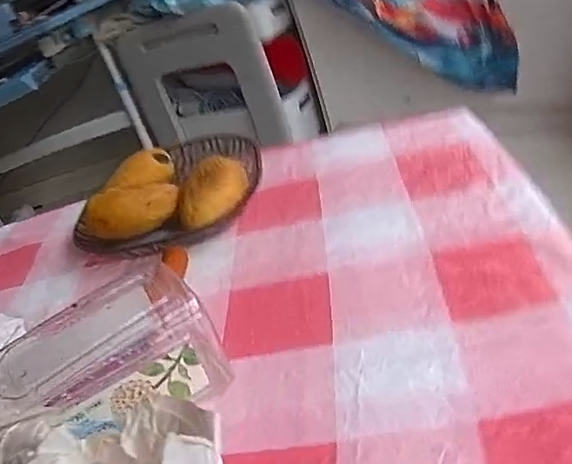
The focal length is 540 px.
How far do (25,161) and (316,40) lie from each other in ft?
2.789

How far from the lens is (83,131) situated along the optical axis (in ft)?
4.403

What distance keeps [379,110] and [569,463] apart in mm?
1185

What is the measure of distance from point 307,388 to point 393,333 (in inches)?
1.89

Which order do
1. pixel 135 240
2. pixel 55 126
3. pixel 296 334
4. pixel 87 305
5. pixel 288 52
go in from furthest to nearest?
pixel 55 126 > pixel 288 52 > pixel 135 240 > pixel 296 334 > pixel 87 305

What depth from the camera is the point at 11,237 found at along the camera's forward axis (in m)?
0.441

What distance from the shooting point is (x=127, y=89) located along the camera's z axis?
127.6 centimetres

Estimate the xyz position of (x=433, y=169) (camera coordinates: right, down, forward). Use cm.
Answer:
(10.0, -4.5, 35.1)

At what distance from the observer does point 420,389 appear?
0.682 ft

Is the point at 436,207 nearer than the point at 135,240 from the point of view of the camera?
Yes

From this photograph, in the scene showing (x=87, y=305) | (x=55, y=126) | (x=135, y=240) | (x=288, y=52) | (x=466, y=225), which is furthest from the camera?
(x=55, y=126)

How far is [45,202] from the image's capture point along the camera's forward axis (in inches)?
66.33

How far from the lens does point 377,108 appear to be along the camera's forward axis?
50.27 inches

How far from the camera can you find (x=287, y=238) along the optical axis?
325 mm

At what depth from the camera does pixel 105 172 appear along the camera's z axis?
161.6 centimetres

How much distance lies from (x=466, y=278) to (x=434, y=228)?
0.047 metres

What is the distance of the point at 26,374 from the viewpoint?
190 millimetres

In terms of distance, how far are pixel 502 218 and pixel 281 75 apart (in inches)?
38.19

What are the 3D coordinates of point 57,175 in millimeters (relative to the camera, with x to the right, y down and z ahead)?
(-732, -208, 1645)

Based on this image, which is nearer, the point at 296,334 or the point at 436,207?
the point at 296,334

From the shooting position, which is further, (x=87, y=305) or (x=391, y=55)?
(x=391, y=55)

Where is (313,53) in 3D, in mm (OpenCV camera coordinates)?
(79, -419, 1206)

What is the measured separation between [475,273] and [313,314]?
0.086 m
